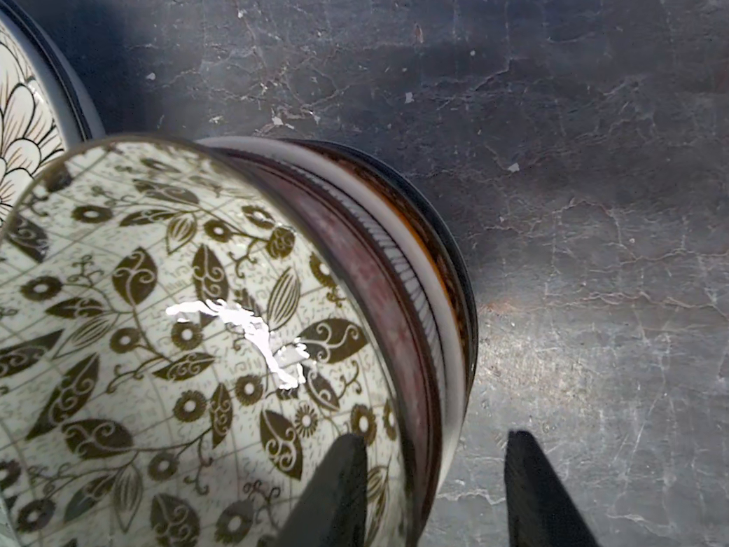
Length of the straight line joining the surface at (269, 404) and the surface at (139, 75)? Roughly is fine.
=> The straight-line distance between the surface at (269, 404) and the surface at (139, 75) is 17 cm.
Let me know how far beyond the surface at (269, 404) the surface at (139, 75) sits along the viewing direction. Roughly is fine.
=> The surface at (139, 75) sits deeper in the scene than the surface at (269, 404), by 8 cm.
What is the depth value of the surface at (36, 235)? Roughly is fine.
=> Relative to the camera, the surface at (36, 235) sits at a depth of 13 cm.
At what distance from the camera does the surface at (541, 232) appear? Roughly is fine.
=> From the lens, the surface at (541, 232) is about 19 cm away.
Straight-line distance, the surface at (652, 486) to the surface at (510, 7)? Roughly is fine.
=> As the crow flies, the surface at (652, 486) to the surface at (510, 7) is 20 cm.
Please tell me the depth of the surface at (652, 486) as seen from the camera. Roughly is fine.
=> The picture puts the surface at (652, 486) at a depth of 20 cm.
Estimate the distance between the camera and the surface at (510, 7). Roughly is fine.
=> The depth of the surface at (510, 7) is 17 cm.
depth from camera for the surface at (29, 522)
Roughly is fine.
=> From the viewpoint of this photo, the surface at (29, 522) is 14 cm away.
